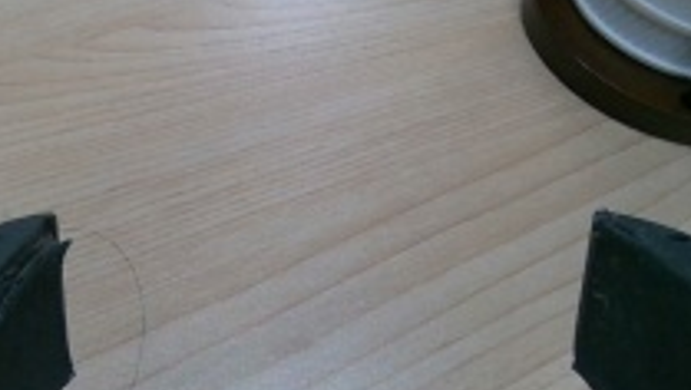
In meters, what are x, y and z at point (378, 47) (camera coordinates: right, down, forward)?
(0.010, -0.049, 0.247)

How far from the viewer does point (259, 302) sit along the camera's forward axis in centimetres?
18.3

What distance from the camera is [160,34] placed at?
0.768 ft

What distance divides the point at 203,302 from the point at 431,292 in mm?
60

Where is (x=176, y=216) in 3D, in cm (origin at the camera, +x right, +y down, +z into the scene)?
(-4.7, 0.6, 19.4)

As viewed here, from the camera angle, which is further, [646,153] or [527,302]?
[646,153]

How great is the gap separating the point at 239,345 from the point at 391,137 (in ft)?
0.274

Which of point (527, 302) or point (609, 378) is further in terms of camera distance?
point (527, 302)

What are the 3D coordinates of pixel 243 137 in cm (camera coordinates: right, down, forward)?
(-3.1, -1.7, 21.5)

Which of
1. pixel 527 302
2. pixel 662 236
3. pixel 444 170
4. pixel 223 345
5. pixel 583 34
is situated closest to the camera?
pixel 662 236

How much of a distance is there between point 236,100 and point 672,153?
13.7cm

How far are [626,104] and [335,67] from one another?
92mm

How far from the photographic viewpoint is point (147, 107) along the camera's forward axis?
0.705 feet

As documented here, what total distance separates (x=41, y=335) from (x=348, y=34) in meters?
0.182

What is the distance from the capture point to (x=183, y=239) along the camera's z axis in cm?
19.0

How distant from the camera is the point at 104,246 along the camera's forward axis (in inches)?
7.26

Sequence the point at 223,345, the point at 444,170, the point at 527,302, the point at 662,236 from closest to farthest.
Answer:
the point at 662,236, the point at 223,345, the point at 527,302, the point at 444,170

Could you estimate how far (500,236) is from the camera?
20.9cm

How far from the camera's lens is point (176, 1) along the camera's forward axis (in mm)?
246

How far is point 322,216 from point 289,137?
0.030 m

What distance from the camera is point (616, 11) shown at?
0.243m

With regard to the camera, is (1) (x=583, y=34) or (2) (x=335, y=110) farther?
(1) (x=583, y=34)

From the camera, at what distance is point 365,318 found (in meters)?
0.186
